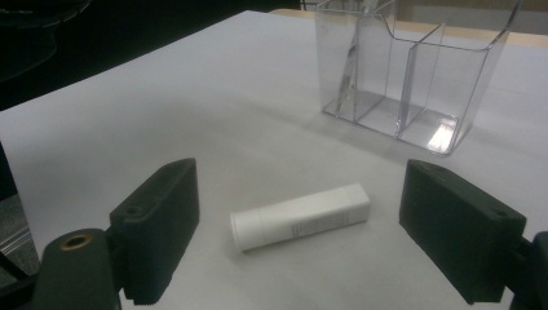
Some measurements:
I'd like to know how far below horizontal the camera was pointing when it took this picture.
Approx. 41°
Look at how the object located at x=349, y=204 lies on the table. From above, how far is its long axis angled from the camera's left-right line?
Approx. 13°
